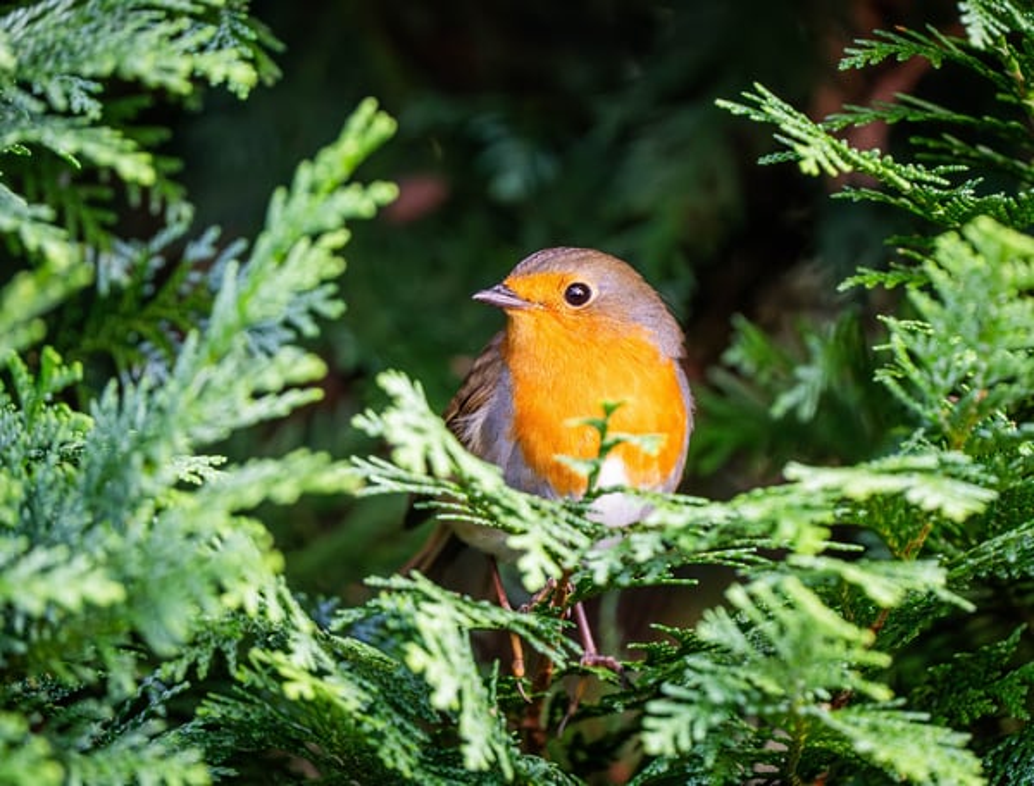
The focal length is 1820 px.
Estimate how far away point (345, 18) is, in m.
0.548
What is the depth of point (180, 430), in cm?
26.7
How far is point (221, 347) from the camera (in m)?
0.268
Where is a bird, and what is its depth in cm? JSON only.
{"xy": [566, 388], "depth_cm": 41.6}
